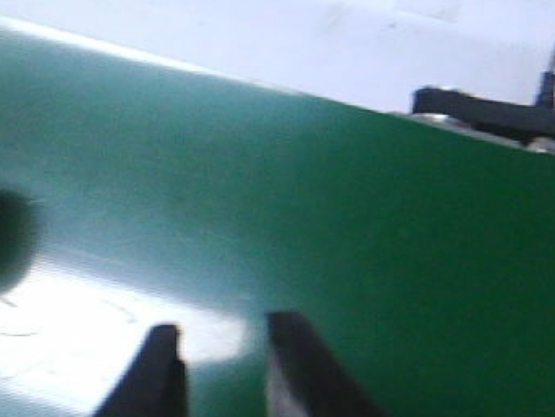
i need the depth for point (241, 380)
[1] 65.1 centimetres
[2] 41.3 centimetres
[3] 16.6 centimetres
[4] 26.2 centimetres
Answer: [4] 26.2 centimetres
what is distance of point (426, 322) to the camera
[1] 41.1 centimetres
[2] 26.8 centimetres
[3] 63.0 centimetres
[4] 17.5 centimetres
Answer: [2] 26.8 centimetres
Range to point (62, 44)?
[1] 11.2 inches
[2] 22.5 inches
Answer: [1] 11.2 inches
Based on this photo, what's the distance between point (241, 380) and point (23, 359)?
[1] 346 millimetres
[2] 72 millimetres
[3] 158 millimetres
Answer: [2] 72 millimetres
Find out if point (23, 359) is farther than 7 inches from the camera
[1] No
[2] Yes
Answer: [2] Yes
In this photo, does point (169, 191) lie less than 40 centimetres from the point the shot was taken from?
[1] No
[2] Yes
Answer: [2] Yes
